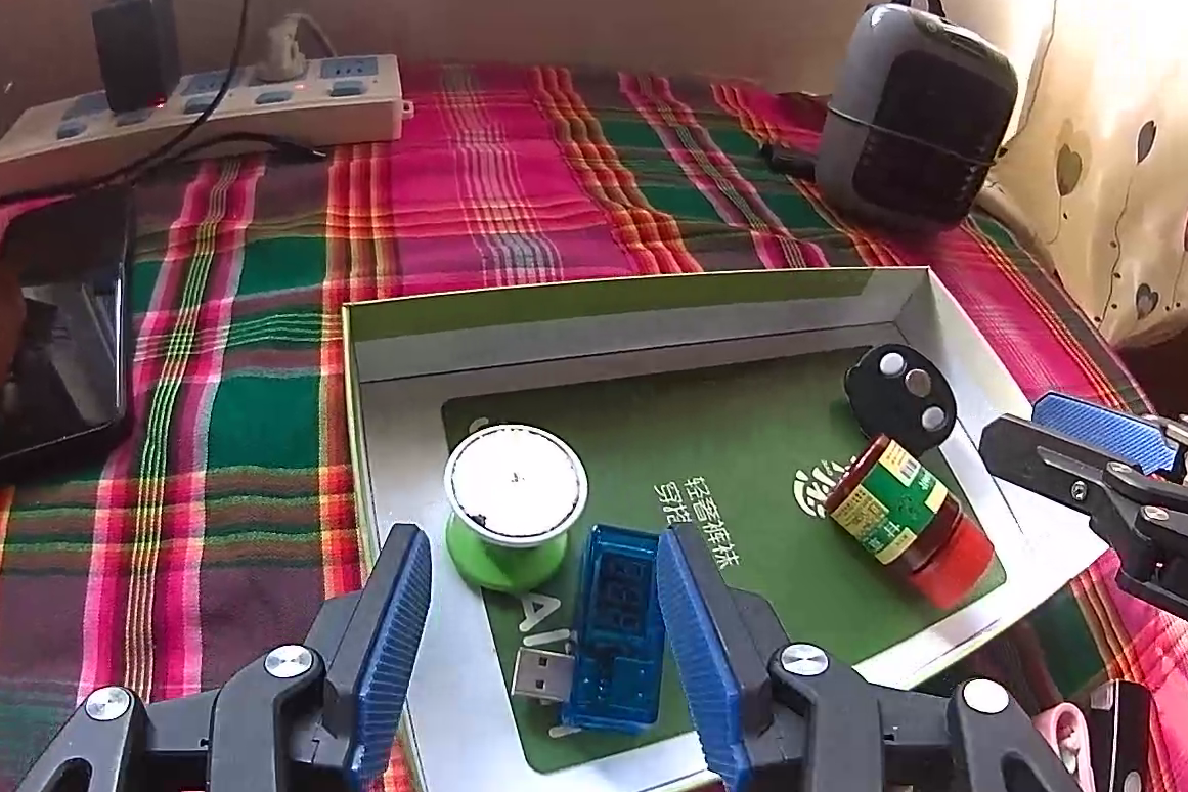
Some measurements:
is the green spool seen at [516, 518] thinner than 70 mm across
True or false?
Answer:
true
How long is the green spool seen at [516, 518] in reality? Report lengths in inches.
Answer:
1.8 in
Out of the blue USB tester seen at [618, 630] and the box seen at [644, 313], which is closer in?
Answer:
the blue USB tester
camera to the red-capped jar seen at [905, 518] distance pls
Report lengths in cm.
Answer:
16.4 cm
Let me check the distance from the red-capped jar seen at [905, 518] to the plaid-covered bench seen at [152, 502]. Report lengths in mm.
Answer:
228 mm
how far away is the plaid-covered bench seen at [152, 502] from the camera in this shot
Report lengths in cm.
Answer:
16.3 cm
